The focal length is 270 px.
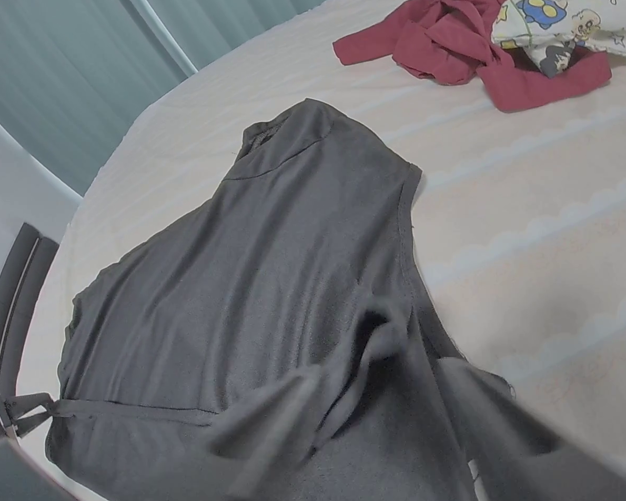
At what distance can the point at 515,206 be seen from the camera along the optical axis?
0.528ft

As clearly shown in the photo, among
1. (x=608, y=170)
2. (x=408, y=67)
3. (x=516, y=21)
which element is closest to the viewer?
(x=608, y=170)

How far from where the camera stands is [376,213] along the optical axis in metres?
0.203

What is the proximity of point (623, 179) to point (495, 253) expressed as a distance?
129mm

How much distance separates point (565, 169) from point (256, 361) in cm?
28.4

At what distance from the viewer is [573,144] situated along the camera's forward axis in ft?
0.494

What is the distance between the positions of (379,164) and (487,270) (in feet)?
0.406

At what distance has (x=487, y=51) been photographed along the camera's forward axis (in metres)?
0.192

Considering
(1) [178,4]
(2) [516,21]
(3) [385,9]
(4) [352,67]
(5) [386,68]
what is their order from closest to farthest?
(2) [516,21] → (5) [386,68] → (4) [352,67] → (3) [385,9] → (1) [178,4]

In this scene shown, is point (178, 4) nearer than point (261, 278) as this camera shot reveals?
No

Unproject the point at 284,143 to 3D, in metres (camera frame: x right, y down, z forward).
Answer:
(-0.036, -0.123, 0.307)

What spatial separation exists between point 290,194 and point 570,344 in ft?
0.847

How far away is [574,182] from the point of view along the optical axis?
141 millimetres

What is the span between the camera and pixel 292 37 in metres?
0.678

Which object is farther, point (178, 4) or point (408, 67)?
point (178, 4)

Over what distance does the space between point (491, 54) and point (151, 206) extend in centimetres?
55.2

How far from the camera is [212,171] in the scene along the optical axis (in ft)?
1.335

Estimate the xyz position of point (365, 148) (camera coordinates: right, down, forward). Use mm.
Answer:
(47, -94, 238)

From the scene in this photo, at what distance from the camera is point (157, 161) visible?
23.34 inches

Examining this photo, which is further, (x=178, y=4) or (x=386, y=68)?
(x=178, y=4)

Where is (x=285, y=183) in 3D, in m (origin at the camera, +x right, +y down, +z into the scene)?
(-0.029, -0.068, 0.280)

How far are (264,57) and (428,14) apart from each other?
553 mm

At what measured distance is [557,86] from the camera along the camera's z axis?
0.167 meters
